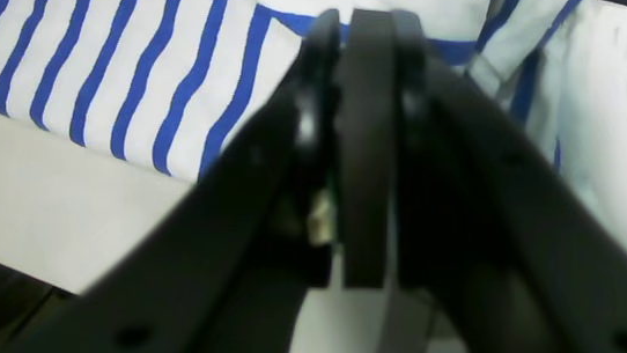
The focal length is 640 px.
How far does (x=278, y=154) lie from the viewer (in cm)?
8.6

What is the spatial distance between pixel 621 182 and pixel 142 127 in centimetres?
15.4

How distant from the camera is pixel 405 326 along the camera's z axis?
0.195 meters

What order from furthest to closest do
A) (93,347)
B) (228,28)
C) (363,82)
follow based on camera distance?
(228,28)
(363,82)
(93,347)

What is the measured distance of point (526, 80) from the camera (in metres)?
0.180

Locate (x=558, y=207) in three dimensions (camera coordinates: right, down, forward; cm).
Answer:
(2.9, 0.4, 7.3)

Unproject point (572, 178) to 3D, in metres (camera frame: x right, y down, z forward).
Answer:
(0.074, 0.001, 0.176)

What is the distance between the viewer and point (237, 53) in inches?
8.30

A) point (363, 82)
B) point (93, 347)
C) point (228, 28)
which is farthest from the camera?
point (228, 28)

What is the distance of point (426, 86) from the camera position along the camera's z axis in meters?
0.097

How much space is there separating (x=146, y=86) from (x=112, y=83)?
0.55 inches

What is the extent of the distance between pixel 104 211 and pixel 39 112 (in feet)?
0.144

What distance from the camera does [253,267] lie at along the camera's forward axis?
0.073 m

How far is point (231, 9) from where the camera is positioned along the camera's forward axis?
0.695ft

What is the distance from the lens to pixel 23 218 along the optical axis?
0.253m

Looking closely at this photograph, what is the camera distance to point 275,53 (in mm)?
205

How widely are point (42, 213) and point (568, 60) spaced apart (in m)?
0.194

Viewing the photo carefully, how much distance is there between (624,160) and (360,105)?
4.42 inches

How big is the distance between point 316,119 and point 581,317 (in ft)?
0.158

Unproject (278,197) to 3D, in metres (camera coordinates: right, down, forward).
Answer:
(-0.004, 0.002, 0.081)

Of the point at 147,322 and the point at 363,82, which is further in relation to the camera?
the point at 363,82

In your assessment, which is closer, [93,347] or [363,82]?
[93,347]

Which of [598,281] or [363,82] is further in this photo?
[363,82]
